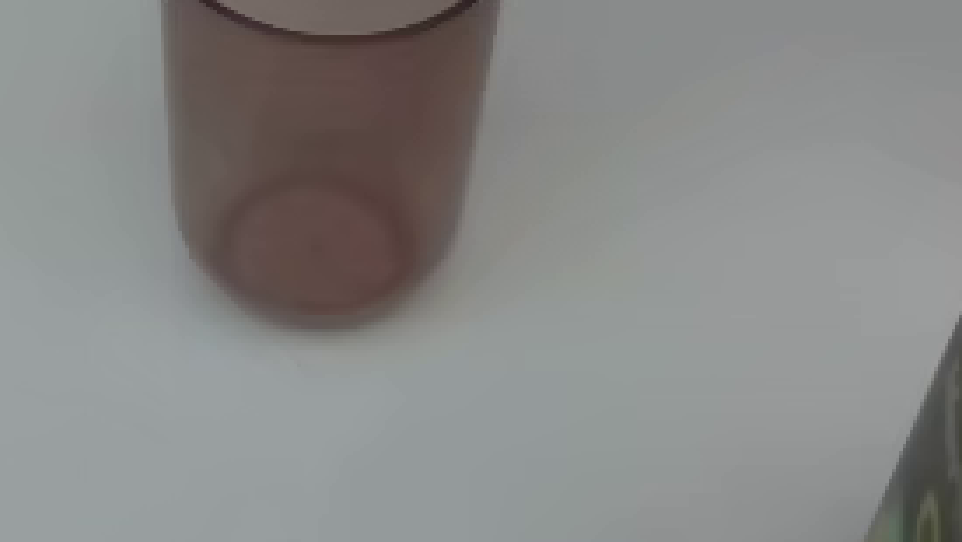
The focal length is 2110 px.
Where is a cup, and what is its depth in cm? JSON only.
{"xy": [330, 61], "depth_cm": 39.5}
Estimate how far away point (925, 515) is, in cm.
36.1
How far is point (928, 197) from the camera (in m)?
0.488
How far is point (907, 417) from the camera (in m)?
0.450
